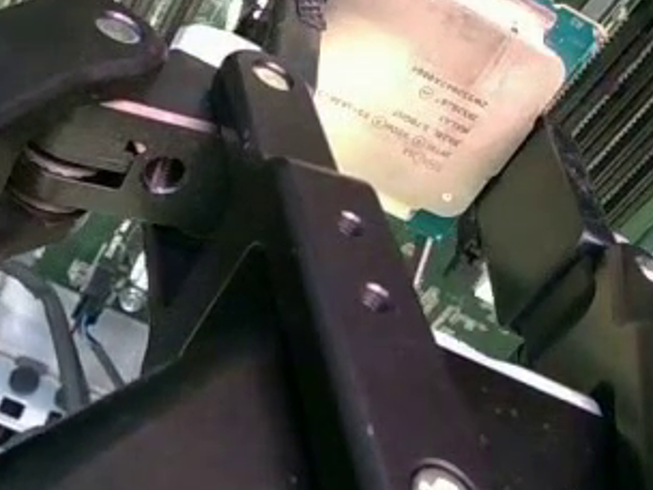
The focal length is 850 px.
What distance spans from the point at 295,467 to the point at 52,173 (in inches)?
1.98

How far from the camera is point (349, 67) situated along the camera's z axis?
145 millimetres

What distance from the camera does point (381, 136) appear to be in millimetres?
153

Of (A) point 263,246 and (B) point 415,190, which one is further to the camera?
(B) point 415,190

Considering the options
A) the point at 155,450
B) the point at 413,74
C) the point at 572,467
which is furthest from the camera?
the point at 413,74

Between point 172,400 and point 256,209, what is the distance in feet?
0.09

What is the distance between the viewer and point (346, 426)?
0.07 m

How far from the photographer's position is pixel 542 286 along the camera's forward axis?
0.441ft

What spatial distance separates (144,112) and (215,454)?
4.8cm

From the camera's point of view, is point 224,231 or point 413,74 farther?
point 413,74

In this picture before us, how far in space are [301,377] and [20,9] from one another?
58mm

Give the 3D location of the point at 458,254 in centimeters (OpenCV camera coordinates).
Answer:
(3.6, 0.2, 23.5)

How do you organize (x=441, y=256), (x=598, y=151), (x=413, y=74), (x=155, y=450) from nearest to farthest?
(x=155, y=450)
(x=413, y=74)
(x=598, y=151)
(x=441, y=256)

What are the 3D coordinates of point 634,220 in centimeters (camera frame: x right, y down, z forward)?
(8.4, -0.7, 22.9)

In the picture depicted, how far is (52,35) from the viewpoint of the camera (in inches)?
3.90

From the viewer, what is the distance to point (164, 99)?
0.11 meters

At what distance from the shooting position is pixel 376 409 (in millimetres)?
70

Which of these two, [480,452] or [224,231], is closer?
[480,452]

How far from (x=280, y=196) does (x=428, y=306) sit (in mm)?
172

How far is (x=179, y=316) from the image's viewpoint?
105 mm

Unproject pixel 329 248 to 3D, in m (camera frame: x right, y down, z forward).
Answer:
(0.000, 0.000, 0.084)

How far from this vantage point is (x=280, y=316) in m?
0.08
